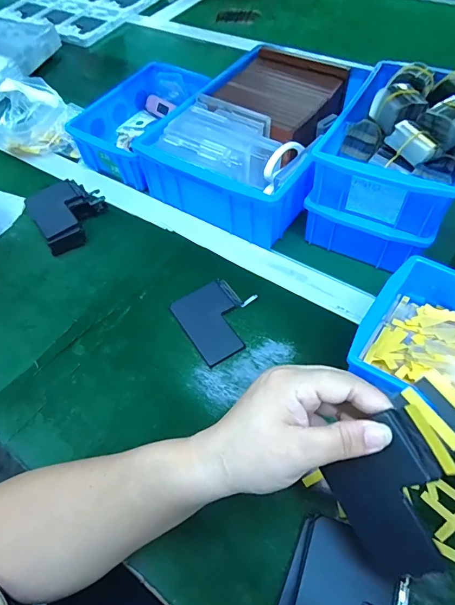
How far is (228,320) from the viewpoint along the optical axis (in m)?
0.418

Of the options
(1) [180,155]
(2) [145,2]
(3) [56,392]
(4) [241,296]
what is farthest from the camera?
(2) [145,2]

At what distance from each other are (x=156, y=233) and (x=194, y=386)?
21.8 cm

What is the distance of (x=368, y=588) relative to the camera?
266 millimetres

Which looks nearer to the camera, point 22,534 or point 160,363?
point 22,534

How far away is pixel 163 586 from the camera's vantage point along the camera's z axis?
28.1 centimetres

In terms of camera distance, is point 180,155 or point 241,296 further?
point 180,155

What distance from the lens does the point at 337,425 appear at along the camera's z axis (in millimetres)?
225

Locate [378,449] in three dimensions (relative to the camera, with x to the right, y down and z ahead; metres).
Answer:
(0.084, 0.083, 0.220)

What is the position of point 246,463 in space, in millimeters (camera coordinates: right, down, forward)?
(10, 91, 217)

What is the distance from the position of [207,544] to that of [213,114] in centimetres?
47.9

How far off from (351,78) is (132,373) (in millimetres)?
477

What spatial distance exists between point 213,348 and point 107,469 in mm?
172

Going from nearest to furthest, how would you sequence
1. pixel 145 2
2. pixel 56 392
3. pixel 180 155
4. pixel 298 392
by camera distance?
pixel 298 392
pixel 56 392
pixel 180 155
pixel 145 2

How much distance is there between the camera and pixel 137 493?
23.4 cm

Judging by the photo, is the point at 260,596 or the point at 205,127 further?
the point at 205,127

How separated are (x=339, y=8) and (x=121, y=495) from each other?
3.242ft

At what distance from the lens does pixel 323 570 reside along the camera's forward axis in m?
0.274

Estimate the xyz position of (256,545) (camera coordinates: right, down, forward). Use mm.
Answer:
(22, 188, 294)

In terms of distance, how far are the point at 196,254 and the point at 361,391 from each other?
0.942 ft

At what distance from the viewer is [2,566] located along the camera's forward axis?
235 mm

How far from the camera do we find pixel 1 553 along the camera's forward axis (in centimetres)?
23.7

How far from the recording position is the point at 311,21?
0.841 m
